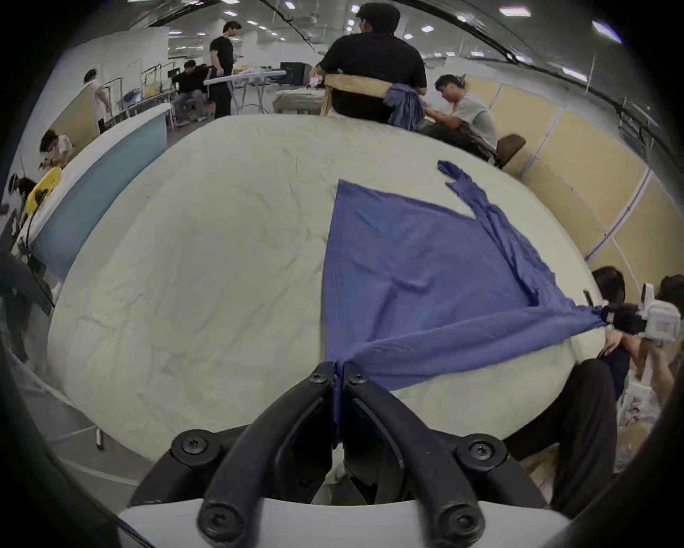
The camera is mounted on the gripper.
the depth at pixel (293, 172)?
40cm
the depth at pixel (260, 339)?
20cm
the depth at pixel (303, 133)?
56cm
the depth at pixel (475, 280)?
30cm
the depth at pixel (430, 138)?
85cm
